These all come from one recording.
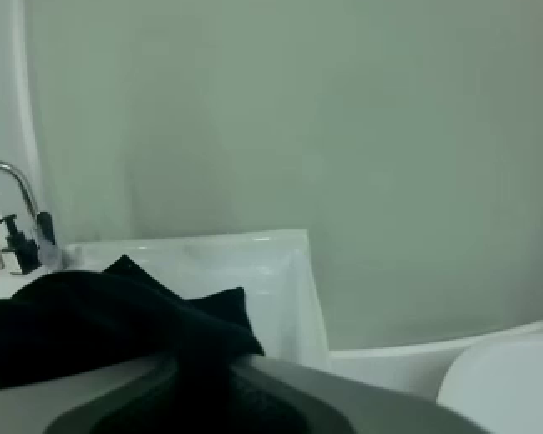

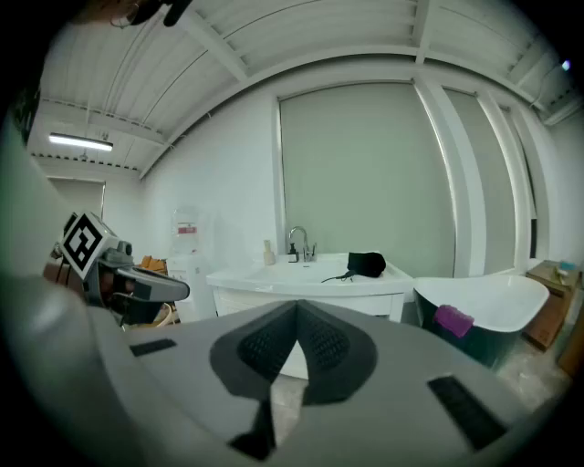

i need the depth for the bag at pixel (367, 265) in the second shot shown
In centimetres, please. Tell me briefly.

61.3 cm, roughly.

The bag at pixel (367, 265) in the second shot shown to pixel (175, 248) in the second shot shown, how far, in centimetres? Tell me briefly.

Close to 158.2 cm.

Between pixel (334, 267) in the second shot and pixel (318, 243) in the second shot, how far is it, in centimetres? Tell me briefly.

~32.4 cm

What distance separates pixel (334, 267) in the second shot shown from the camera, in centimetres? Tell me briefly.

The depth is 88.8 cm.

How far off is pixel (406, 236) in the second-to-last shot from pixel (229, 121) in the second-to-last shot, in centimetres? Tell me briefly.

Somewhere around 45.9 cm.

